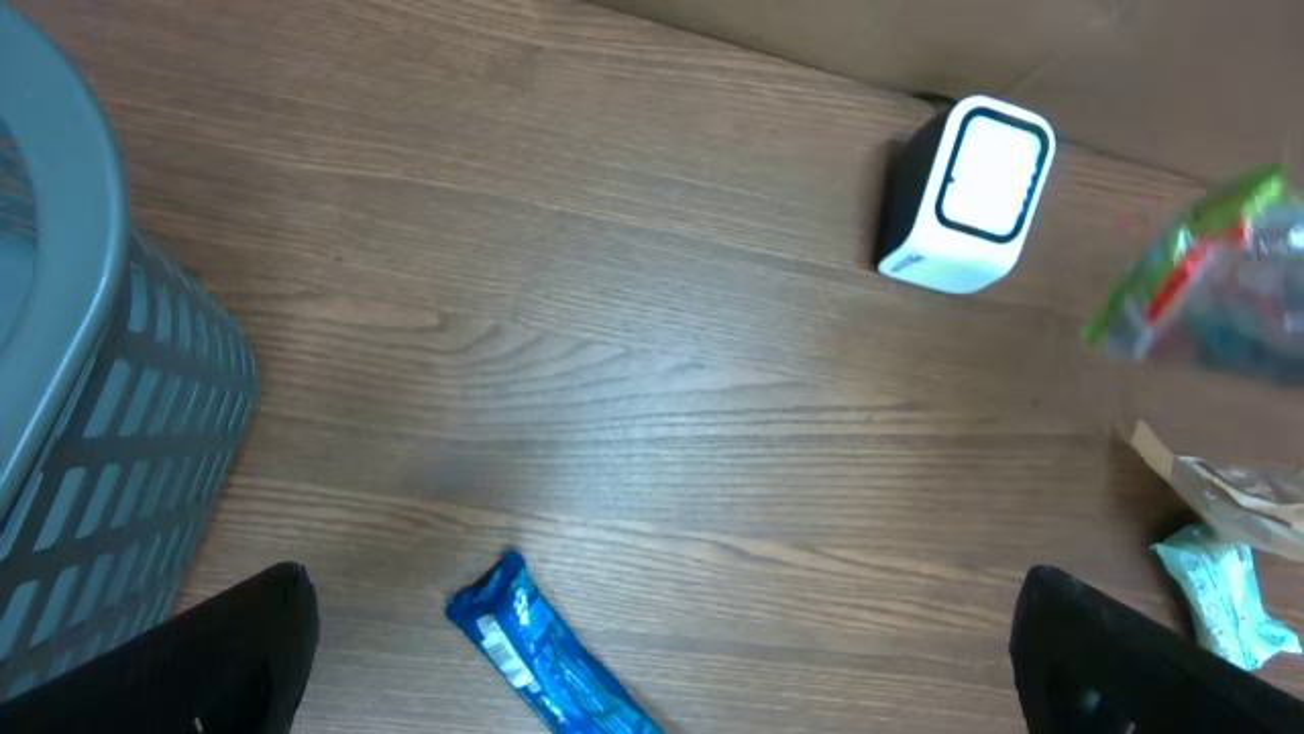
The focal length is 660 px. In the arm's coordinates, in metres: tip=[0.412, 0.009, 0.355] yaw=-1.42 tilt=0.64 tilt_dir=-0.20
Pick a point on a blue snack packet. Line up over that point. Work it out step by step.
Blue snack packet: at (500, 610)
Spot straight below the gripper: (517, 490)
Error right in the picture ≈ -0.008 m
Error up in the picture ≈ -0.075 m
Picture right, in the arm's axes = (cos(yaw), sin(yaw)) = (cos(-1.42), sin(-1.42)) = (0.150, -0.989)
Picture up, in the arm's axes = (-sin(yaw), cos(yaw)) = (0.989, 0.150)
Move = error right × picture right + error up × picture up = -0.008 × (0.150, -0.989) + (-0.075) × (0.989, 0.150) = (-0.075, -0.003) m
Target = tip + move = (0.412, 0.009) + (-0.075, -0.003) = (0.337, 0.006) m
Length of the move = √((-0.075)² + (-0.003)²) = 0.075 m
Lined up already (within 0.02 m)? 0.075 ≥ 0.02, so no
